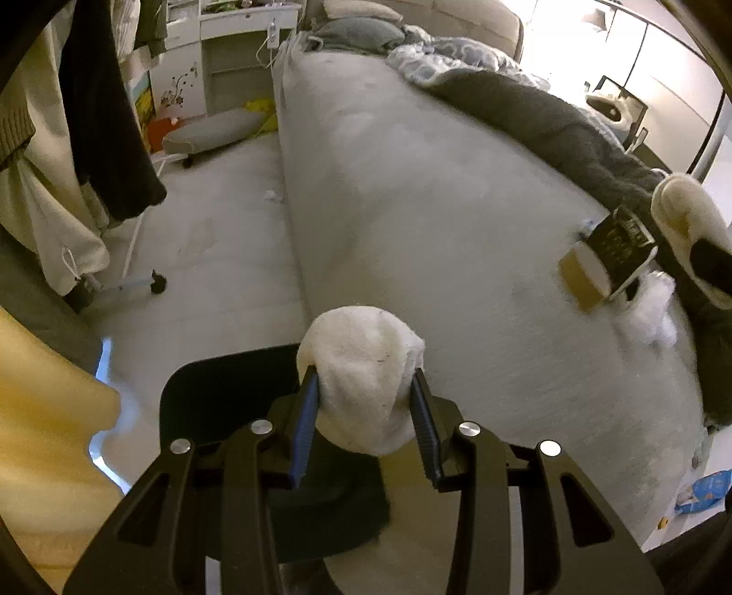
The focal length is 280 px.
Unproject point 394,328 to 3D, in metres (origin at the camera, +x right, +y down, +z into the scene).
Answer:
(0.013, 0.011, 0.118)

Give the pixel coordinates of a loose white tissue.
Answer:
[649, 316]

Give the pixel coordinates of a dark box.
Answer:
(617, 247)

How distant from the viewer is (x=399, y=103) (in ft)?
1.174

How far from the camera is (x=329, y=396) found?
11.0 centimetres

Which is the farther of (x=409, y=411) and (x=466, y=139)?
(x=466, y=139)

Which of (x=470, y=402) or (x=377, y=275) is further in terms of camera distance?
(x=377, y=275)

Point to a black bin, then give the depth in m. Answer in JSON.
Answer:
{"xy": [215, 394], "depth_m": 0.254}

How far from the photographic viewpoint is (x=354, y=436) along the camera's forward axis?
11.0cm

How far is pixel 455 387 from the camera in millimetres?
151

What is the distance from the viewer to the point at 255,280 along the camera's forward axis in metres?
0.655

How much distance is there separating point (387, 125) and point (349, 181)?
4.39 inches

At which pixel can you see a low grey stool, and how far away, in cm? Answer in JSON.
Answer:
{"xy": [210, 133], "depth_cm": 87.2}

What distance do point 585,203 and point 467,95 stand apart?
256mm

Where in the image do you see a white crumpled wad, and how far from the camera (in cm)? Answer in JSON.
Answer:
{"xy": [361, 353], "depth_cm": 11.4}

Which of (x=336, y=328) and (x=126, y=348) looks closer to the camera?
(x=336, y=328)

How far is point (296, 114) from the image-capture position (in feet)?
1.824

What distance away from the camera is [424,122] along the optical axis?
1.045ft

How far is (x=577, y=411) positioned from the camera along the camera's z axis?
0.409 feet

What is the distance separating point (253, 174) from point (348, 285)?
87.7 centimetres

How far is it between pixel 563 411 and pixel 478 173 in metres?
0.235

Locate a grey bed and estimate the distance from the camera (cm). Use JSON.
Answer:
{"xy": [411, 206], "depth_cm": 21.9}

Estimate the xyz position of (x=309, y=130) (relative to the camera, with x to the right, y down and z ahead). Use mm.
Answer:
(-98, -309, 432)
